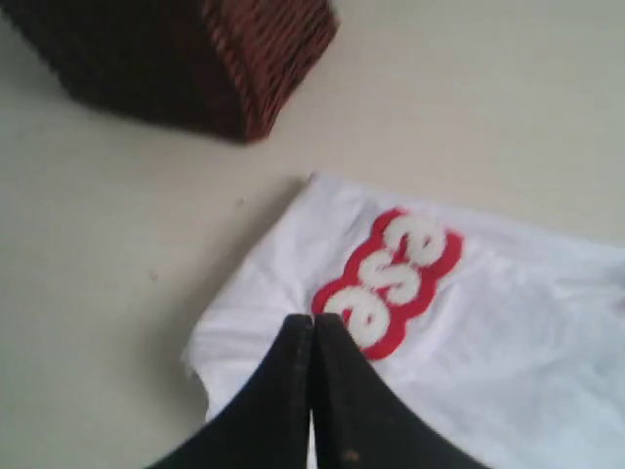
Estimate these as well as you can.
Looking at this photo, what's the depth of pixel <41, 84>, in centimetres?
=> Looks like 63.7 cm.
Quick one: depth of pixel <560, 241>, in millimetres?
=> Depth: 380 mm.
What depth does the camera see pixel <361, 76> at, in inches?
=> Estimated at 22.1 in.
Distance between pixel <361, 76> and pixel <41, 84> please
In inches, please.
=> approx 16.5 in
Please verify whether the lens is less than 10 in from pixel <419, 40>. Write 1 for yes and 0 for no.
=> 0
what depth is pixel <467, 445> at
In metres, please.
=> Estimated at 0.293 m.
